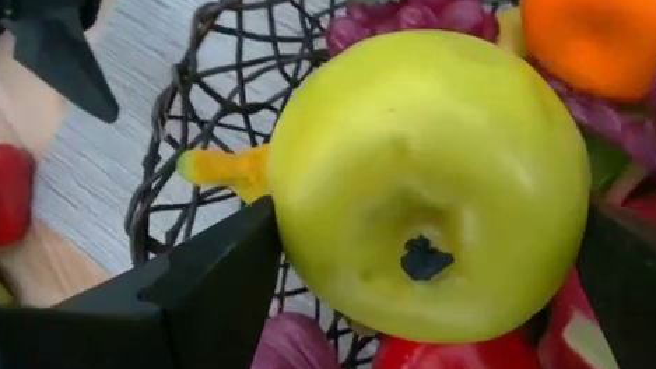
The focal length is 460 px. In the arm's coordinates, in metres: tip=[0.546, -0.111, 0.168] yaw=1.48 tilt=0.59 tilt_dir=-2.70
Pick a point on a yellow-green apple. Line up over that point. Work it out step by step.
Yellow-green apple: at (427, 185)
Spot straight below the gripper: (420, 213)
Error right in the picture ≈ 0.007 m
Error up in the picture ≈ 0.006 m
Picture right, in the arm's axes = (cos(yaw), sin(yaw)) = (cos(1.48), sin(1.48)) = (0.091, 0.996)
Picture up, in the arm's axes = (-sin(yaw), cos(yaw)) = (-0.996, 0.091)
Move = error right × picture right + error up × picture up = 0.007 × (0.091, 0.996) + 0.006 × (-0.996, 0.091) = (-0.005, 0.008) m
Goal = tip + move = (0.546, -0.111) + (-0.005, 0.008) = (0.541, -0.103) m
Length of the move = √((-0.005)² + 0.008²) = 0.009 m
Lined up already (within 0.02 m)? 0.009 < 0.02, so yes
